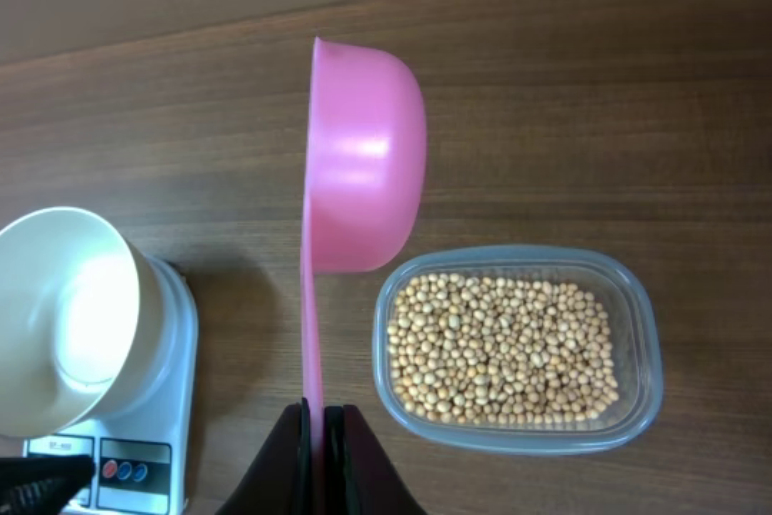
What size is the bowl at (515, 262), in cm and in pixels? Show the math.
Real span: about 15.9 cm
Opposite edges: (373, 349), (658, 349)
Apparent span = 658 - 373 = 285 px
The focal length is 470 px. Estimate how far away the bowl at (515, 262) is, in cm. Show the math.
Distance from the camera = focal length * real span / apparent span = 470 * 15.9 / 285 = 26.2 cm
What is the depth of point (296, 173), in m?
0.43
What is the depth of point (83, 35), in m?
0.53
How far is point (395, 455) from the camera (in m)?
0.34
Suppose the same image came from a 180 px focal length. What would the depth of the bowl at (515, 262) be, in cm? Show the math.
Distance from the camera = focal length * real span / apparent span = 180 * 15.9 / 285 = 10.0 cm
